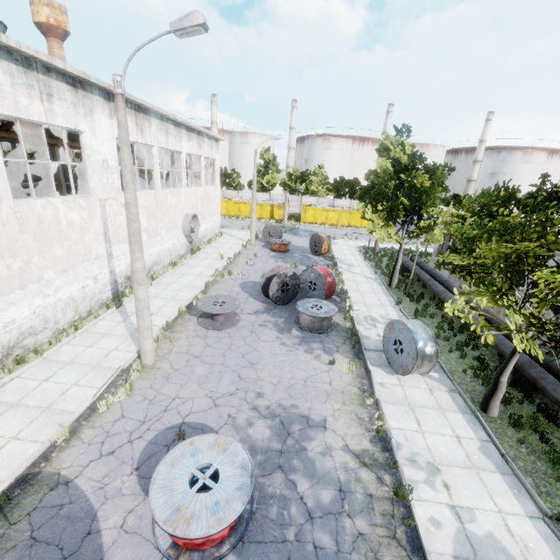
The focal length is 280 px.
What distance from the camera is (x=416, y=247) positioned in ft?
56.3

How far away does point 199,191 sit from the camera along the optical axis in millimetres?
25031

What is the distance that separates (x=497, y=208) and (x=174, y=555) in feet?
34.9

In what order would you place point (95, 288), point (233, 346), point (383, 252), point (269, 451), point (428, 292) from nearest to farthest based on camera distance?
point (269, 451) → point (233, 346) → point (95, 288) → point (428, 292) → point (383, 252)

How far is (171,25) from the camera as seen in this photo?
22.0ft

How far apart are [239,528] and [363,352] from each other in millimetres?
7760

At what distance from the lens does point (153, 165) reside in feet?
57.6

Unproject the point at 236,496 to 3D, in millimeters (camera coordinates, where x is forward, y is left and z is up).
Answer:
(5492, 850, -4248)

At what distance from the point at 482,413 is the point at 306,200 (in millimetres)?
45326

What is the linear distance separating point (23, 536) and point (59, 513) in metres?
0.56

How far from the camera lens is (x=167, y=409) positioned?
8461 mm

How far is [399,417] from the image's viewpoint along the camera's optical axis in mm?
8781

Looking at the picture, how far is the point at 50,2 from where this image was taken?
67312mm

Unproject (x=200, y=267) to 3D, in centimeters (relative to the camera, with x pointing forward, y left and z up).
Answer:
(2102, 594, 95)

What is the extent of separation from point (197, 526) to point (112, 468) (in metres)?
3.06

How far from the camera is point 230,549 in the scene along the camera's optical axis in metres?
5.37

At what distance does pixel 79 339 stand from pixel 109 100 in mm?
10946

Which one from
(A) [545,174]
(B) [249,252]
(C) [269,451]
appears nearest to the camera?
(C) [269,451]

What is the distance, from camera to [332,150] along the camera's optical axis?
7394cm

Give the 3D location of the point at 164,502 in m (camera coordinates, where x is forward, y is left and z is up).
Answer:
(5.30, 2.18, -4.22)

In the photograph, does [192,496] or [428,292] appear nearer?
[192,496]

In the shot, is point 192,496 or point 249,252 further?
point 249,252

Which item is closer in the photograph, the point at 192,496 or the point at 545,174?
the point at 192,496
